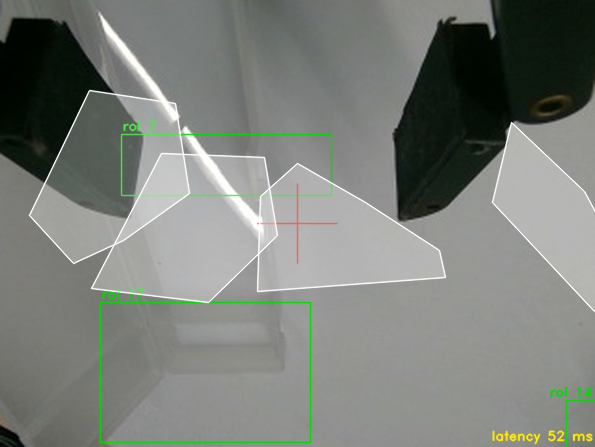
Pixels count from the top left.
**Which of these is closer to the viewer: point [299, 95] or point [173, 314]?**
Point [299, 95]

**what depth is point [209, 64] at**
169 millimeters

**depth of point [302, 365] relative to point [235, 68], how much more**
100 millimeters

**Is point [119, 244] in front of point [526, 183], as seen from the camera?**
No

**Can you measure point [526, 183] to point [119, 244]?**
211 millimeters

